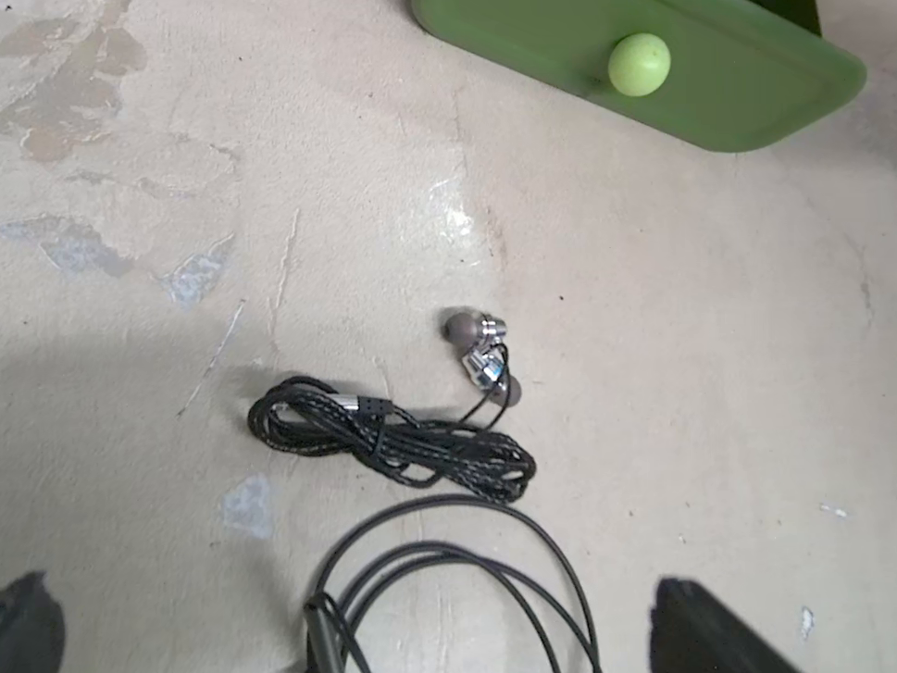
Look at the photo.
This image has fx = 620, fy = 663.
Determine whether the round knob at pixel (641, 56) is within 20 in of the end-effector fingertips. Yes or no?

Yes.

